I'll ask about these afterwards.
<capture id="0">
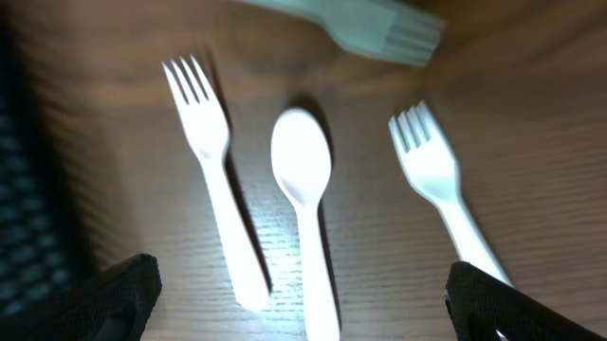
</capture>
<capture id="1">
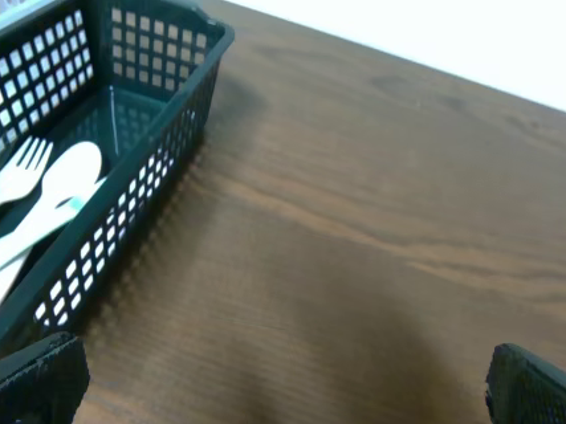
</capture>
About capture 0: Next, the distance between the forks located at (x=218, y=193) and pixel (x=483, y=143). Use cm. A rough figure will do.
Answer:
16 cm.
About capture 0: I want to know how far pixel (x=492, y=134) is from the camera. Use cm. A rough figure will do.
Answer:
17 cm.
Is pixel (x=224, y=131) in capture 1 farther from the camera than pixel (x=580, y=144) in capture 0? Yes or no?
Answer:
Yes.
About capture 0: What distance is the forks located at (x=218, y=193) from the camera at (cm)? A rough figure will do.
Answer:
19 cm.
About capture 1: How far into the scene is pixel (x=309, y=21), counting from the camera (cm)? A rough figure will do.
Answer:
57 cm.
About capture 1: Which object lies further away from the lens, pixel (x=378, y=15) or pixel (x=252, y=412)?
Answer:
Pixel (x=378, y=15).
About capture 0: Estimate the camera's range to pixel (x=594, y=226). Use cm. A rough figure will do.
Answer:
18 cm.
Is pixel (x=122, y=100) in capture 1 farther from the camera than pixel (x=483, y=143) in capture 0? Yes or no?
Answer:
Yes.
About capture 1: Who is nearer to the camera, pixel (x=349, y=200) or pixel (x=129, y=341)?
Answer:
Pixel (x=129, y=341).
